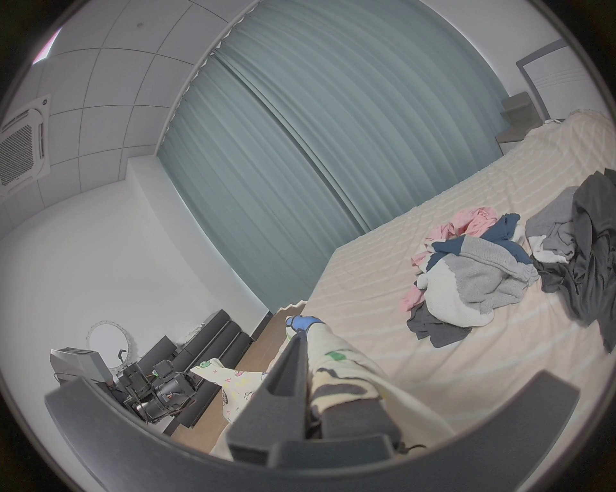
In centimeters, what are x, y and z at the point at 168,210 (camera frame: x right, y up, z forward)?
(-170.7, 43.7, 164.8)

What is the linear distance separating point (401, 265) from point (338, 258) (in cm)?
55.8

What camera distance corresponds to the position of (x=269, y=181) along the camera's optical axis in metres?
1.41

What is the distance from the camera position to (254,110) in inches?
45.54

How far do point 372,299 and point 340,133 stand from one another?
114.2 centimetres

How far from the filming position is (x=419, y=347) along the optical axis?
0.28 m

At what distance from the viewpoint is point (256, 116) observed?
1.18 metres

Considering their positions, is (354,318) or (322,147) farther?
(322,147)

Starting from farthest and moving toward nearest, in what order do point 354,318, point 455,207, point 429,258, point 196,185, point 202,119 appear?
point 196,185
point 202,119
point 455,207
point 354,318
point 429,258

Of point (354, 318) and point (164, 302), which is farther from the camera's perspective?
point (164, 302)

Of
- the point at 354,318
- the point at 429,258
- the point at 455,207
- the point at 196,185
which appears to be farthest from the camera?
the point at 196,185

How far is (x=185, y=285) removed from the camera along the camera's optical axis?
173.6 centimetres

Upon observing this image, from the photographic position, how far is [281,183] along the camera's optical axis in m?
1.38

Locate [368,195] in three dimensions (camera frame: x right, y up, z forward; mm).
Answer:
(460, 388, 1193)

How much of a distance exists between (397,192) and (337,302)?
0.95 m

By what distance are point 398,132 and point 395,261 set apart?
0.96 meters

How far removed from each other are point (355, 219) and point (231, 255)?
4.914 ft

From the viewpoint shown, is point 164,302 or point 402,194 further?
point 164,302

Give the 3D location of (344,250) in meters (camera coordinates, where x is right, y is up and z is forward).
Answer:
(0.261, -0.027, 1.174)

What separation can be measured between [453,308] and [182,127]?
265.4 cm

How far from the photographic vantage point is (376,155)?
1058 millimetres

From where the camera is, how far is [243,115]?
1.20m

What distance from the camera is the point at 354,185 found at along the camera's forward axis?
3.925 feet
